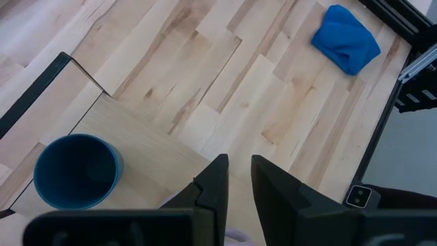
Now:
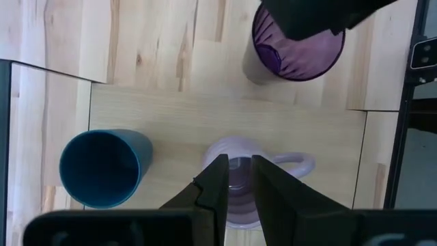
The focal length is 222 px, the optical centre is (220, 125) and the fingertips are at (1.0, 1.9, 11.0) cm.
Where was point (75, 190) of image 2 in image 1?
[45, 190]
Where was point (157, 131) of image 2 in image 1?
[133, 157]
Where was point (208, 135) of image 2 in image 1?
[174, 183]
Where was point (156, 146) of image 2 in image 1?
[126, 171]
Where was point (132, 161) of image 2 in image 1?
[107, 174]
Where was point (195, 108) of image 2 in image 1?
[174, 155]
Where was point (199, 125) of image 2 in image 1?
[171, 171]
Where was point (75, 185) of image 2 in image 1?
[47, 186]
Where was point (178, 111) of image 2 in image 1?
[159, 150]
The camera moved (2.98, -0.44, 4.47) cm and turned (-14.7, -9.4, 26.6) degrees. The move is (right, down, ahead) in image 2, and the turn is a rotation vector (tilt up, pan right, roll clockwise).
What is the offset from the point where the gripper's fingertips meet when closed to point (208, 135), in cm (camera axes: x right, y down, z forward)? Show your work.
Match in image 1: (174, 183)
Lens distortion: small
Corrected for the turn = (174, 183) rotated by (14.7, 9.4, -26.6) degrees = (227, 132)
Disparity in x = 227 - 208 = 19 px
Pixels from centre = 227 - 220 = 7 px
Depth = (focal length * move right - pixels from centre * move ahead) / disparity = (222 * 2.98 - 7 * 4.47) / 19 = (661.56 - 31.29) / 19 = 630.27 / 19 = 33.2 cm
Right of the camera = (x - centre x) * depth / focal length = (208 - 220) * 33.2 / 222 = -1.8 cm
Down from the camera = (y - centre y) * depth / focal length = (135 - 125) * 33.2 / 222 = 1.5 cm
Offset = (right, down, depth) - fingertips = (-1.8, 1.5, 33.2) - (1.0, 1.9, 11.0) = (-2.8, -0.4, 22.2) cm
Is that point where the fingertips would close? no
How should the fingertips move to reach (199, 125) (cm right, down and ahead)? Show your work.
Match in image 1: (171, 171)
Lens distortion: small
Corrected for the turn = (171, 171) rotated by (14.7, 9.4, -26.6) degrees = (220, 123)
Disparity in x = 220 - 199 = 21 px
Pixels from centre = 220 - 220 = 0 px
Depth = (focal length * move right - pixels from centre * move ahead) / disparity = (222 * 2.98 - 0 * 4.47) / 21 = (661.56 - 0) / 21 = 661.56 / 21 = 31.5 cm
Right of the camera = (x - centre x) * depth / focal length = (199 - 220) * 31.5 / 222 = -3.0 cm
Down from the camera = (y - centre y) * depth / focal length = (125 - 125) * 31.5 / 222 = 0.0 cm
Offset = (right, down, depth) - fingertips = (-3.0, 0.0, 31.5) - (1.0, 1.9, 11.0) = (-4.0, -1.9, 20.5) cm
Is that point where the fingertips would close? no
